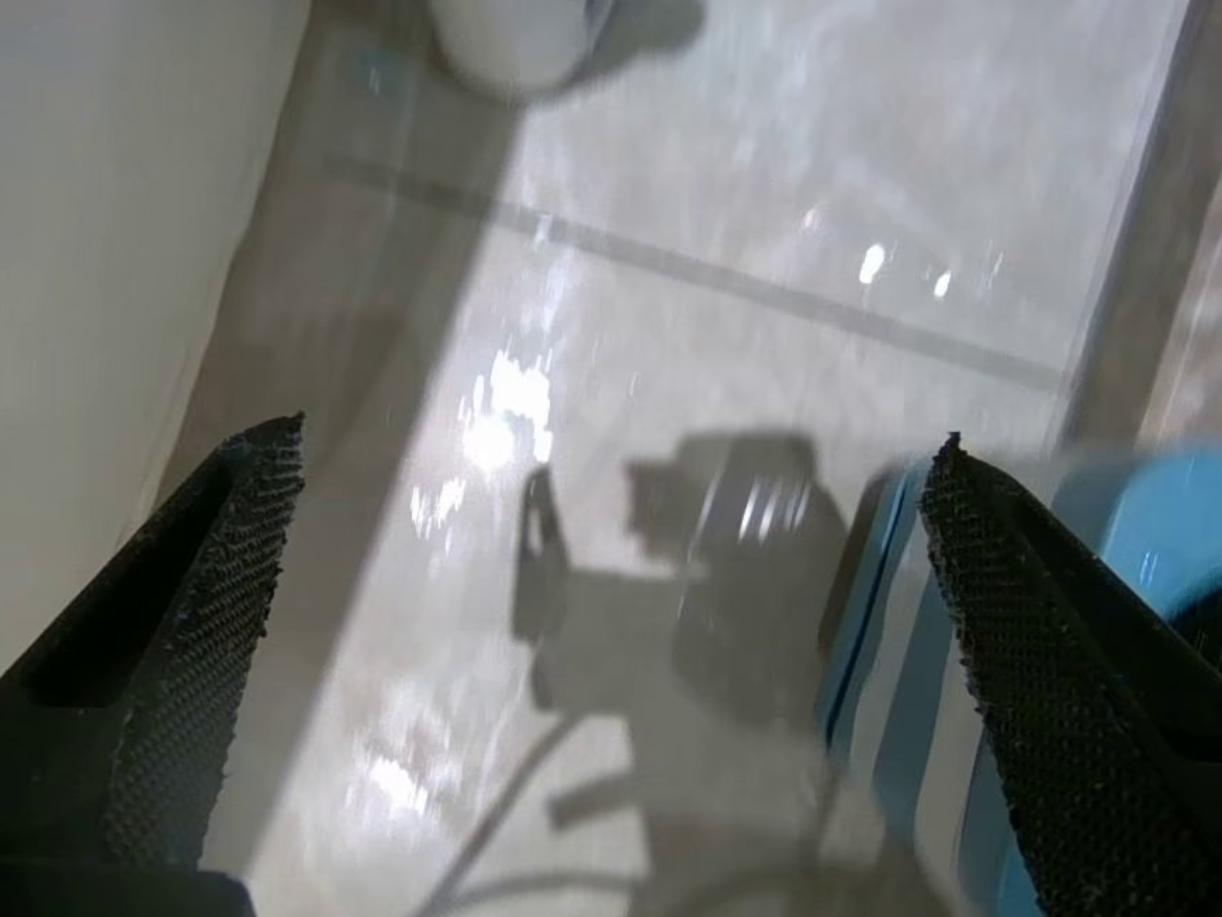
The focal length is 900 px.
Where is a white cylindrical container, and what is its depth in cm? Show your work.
Pixel: (487, 44)
Edges: (443, 49), (589, 49)
Size in pixels = 589 − 443 = 146 px
Actual size ≈ 5.2 cm
Depth = focal length × actual size / size in pixels = 900 × 5.2 / 146 = 32.1 cm
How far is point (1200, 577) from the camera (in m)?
0.15
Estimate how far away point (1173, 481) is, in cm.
15.4
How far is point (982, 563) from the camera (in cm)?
10.4
